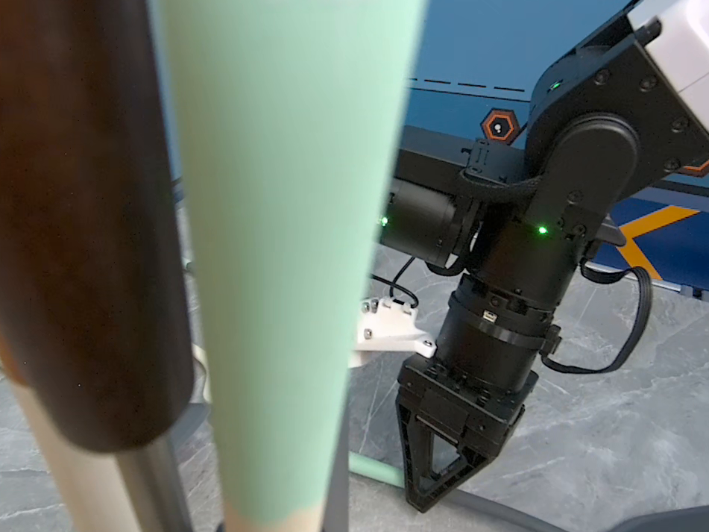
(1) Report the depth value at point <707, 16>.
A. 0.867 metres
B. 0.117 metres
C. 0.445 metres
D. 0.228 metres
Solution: D. 0.228 metres
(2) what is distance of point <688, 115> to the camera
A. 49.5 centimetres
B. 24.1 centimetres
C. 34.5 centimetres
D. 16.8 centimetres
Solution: B. 24.1 centimetres
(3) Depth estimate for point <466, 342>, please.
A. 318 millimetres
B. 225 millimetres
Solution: A. 318 millimetres
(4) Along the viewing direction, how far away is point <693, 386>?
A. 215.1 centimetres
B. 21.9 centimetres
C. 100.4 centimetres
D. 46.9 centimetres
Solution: D. 46.9 centimetres
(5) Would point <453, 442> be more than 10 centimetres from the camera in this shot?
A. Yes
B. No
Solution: A. Yes
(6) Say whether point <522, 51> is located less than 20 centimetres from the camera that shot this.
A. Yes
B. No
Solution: B. No
